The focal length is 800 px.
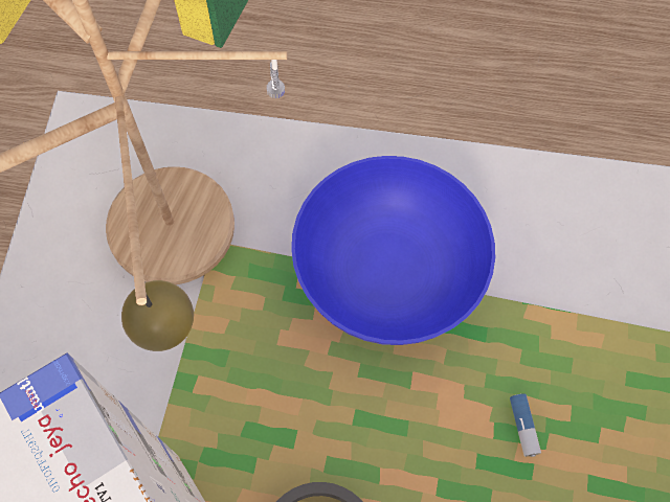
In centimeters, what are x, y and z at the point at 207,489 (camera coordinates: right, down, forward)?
(-10.4, 19.5, 65.4)

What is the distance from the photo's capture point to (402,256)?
28.81 inches

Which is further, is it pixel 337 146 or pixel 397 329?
pixel 337 146

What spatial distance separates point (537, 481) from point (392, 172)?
0.961 feet

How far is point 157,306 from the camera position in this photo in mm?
431

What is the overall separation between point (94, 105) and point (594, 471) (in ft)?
1.880

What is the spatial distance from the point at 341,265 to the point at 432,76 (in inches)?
47.22

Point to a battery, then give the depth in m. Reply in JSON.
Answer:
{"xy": [525, 426], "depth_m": 0.665}

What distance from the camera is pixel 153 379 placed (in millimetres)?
690

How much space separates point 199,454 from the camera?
66.4cm

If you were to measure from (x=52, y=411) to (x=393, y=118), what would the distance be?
4.917 ft

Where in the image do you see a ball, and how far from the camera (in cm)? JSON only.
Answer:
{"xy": [159, 317], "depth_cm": 43.0}

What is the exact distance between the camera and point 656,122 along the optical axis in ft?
5.898

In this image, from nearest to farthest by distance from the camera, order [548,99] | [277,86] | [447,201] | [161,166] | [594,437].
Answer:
[277,86]
[594,437]
[447,201]
[161,166]
[548,99]

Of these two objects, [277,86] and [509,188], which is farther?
[509,188]

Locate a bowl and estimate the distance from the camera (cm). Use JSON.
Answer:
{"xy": [393, 250], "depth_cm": 73.4}

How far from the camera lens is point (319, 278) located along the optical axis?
2.316ft

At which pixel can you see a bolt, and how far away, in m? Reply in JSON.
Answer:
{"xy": [275, 85], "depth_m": 0.521}

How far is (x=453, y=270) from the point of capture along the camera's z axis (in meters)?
0.718

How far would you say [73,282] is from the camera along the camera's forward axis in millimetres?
722

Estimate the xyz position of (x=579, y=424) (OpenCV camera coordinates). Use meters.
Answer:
(0.207, 0.147, 0.681)
